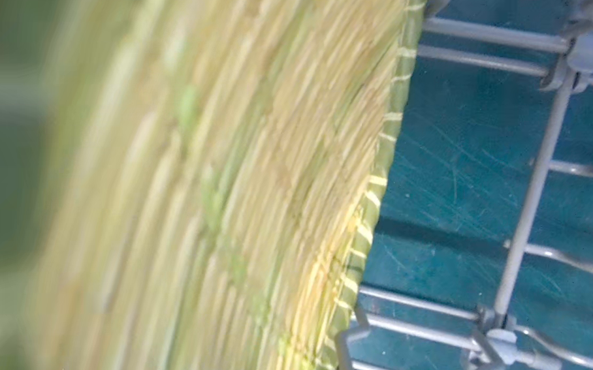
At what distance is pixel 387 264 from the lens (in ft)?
0.681

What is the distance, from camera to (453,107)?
20.3 cm

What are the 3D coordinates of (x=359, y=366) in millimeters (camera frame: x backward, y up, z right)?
(-210, -79, 27)

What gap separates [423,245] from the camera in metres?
0.208

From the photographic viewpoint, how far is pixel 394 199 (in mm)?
205

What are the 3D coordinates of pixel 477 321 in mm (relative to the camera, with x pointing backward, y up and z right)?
(-181, -49, 66)

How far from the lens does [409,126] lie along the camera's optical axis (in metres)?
0.203

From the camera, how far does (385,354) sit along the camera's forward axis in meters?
0.211

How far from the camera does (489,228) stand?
0.209m

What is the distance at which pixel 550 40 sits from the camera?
0.170 meters

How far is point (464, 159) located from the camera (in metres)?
0.205
